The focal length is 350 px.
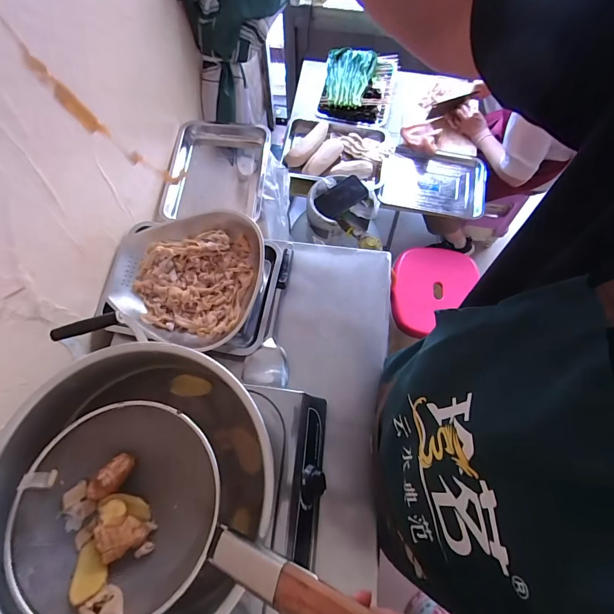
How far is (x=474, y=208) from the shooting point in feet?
3.842

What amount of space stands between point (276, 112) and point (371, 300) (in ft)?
6.134

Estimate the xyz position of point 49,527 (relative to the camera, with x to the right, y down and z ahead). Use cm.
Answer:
(-29.3, 25.1, 39.4)

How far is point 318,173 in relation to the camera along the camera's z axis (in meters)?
1.145

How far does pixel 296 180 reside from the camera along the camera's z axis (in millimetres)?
1130

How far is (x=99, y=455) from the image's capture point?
447 mm

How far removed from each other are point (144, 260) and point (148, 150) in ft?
1.352

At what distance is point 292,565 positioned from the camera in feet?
0.987

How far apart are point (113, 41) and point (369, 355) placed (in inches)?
35.35

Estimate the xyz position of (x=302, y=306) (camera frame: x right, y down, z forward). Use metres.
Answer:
(-0.010, -0.002, 0.799)

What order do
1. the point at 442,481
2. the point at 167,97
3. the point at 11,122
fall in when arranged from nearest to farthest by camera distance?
the point at 442,481 < the point at 11,122 < the point at 167,97

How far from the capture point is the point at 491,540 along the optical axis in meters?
0.259

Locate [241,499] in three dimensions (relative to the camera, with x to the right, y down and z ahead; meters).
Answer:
(-0.089, 0.262, 0.471)

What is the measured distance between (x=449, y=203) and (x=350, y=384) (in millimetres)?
766

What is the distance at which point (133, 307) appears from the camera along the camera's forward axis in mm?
706

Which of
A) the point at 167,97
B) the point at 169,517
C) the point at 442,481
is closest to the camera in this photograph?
the point at 442,481

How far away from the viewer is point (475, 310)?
0.308 metres

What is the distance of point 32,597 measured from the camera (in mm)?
345

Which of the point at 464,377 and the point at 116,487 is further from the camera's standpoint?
the point at 116,487

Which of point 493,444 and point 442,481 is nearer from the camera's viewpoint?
point 493,444

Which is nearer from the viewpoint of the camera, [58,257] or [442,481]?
[442,481]

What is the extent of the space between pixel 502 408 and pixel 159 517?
398 millimetres

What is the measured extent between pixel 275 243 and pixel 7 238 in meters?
0.479
